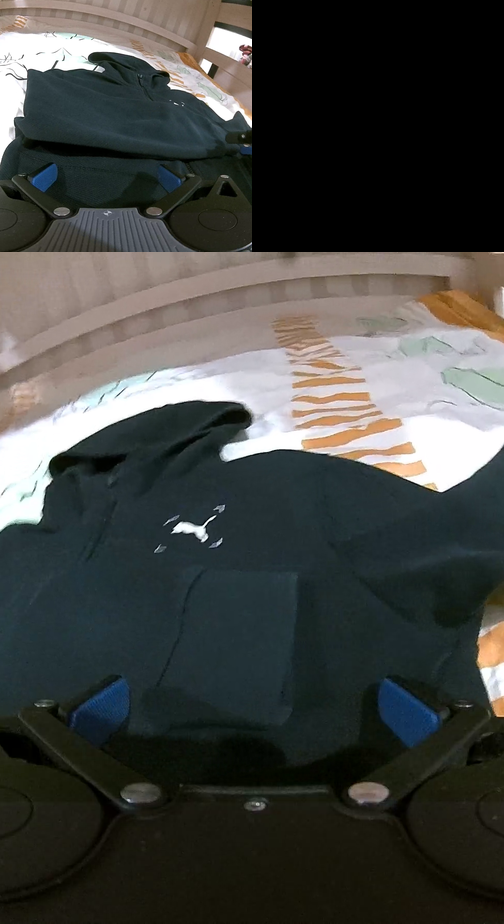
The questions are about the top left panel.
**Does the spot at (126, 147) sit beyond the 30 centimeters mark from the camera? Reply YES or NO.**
NO

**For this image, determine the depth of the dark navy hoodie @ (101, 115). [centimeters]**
That's 19.8 centimeters.

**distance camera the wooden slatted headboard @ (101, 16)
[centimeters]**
It's 94.5 centimeters away.

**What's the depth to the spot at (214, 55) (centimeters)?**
Looks like 101.0 centimeters.

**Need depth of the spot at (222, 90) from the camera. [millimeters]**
That's 748 millimeters.

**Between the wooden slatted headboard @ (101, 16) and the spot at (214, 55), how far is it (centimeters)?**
91.5 centimeters

